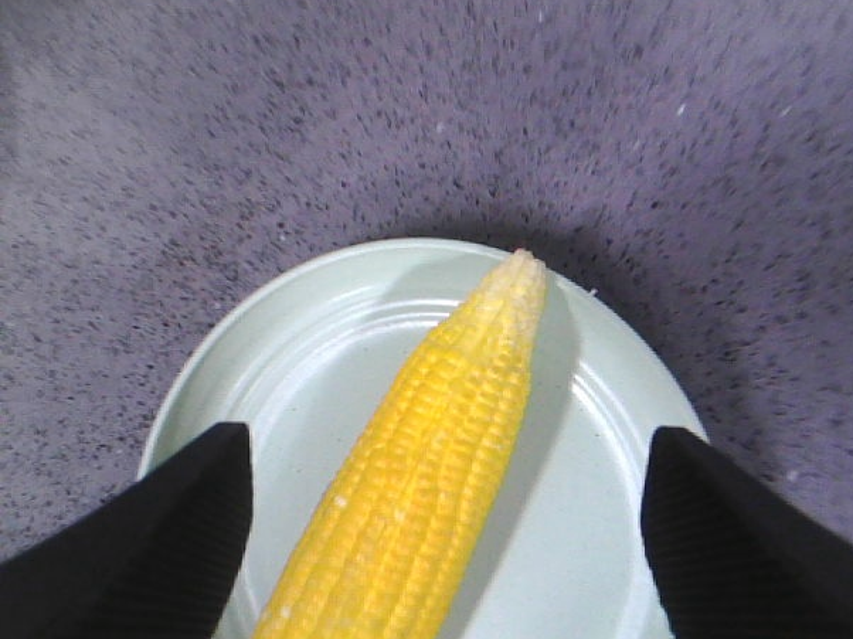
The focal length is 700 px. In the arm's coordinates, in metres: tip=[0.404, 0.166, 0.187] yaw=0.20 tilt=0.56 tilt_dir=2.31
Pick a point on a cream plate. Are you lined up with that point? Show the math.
Cream plate: at (301, 364)
Going straight down, the gripper lands at: (553, 431)
Offset right in the picture: about -0.089 m
Offset up in the picture: about 0.019 m
Picture right, in the arm's axes = (cos(yaw), sin(yaw)) = (cos(0.20), sin(0.20)) = (0.980, 0.199)
Picture up, in the arm's axes = (-sin(yaw), cos(yaw)) = (-0.199, 0.980)
Move = offset right * picture right + offset up * picture up = -0.089 * (0.980, 0.199) + 0.019 * (-0.199, 0.980) = (-0.091, 0.001) m
New position = tip + move = (0.404, 0.166) + (-0.091, 0.001) = (0.313, 0.167) m
Length of the move = sqrt((-0.091)^2 + 0.001^2) = 0.091 m
Lined up (within 0.02 m)? 0.091 >= 0.02, so no
